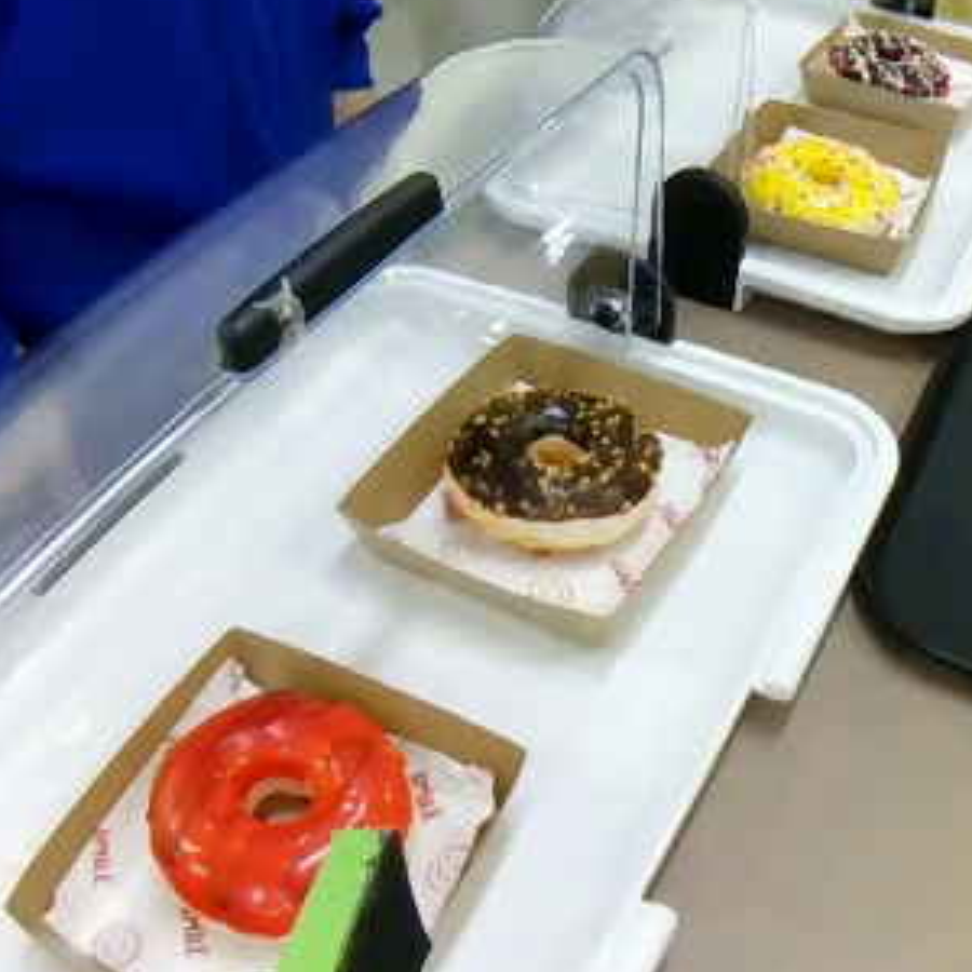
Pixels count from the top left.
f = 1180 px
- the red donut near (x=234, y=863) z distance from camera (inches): 14
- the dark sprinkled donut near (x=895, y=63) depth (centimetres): 82
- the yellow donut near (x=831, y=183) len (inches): 4
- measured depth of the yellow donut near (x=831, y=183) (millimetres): 683
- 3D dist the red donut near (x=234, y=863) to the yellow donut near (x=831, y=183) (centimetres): 51
